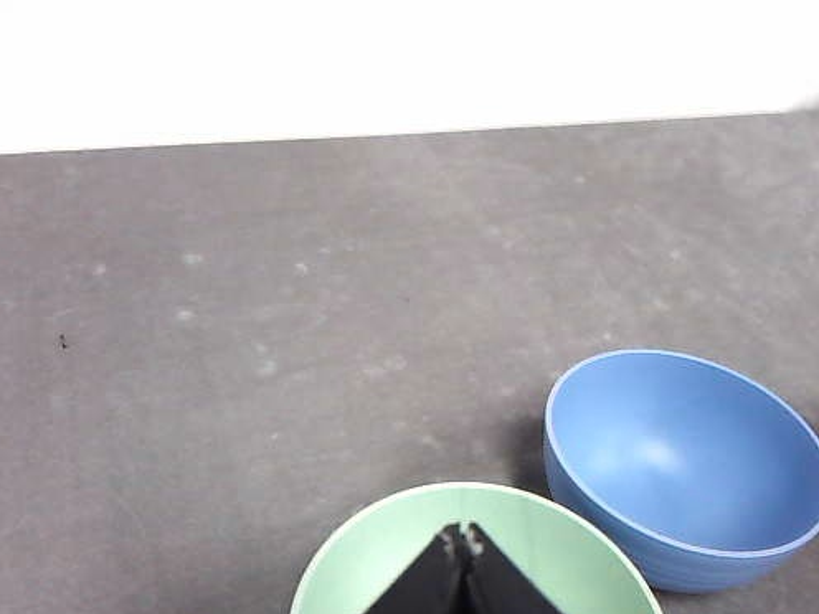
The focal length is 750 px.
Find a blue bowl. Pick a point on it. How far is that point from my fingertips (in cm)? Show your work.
Where the fingertips would meet: at (461, 548), depth: about 13.3 cm
Blue bowl: at (697, 469), depth: about 45.7 cm
Forward = object depth - fingertip depth = 45.7 - 13.3 = 32.4 cm
Right of the fingertips: about 14.4 cm
Down from the fingertips: about 1.7 cm
Straight-line distance = sqrt(forward^2 + right^2 + down^2) = sqrt(32.4^2 + 14.4^2 + 1.7^2) = 35.5 cm
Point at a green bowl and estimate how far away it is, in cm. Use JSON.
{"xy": [572, 562], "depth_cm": 34.4}
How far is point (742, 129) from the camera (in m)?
0.952
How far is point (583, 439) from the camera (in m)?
0.446
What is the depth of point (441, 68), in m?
0.793
